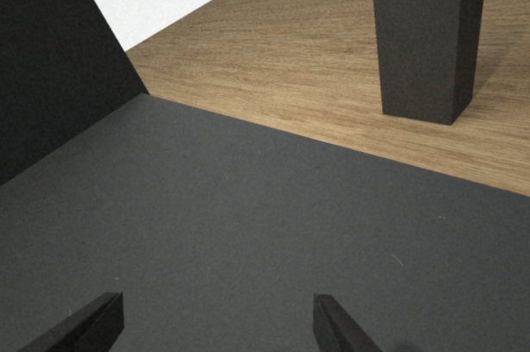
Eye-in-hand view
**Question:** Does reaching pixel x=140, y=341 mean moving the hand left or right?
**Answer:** Left.

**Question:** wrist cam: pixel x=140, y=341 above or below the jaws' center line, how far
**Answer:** 6.8 cm down.

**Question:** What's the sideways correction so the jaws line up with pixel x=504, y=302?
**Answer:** 13.7 cm to the right.

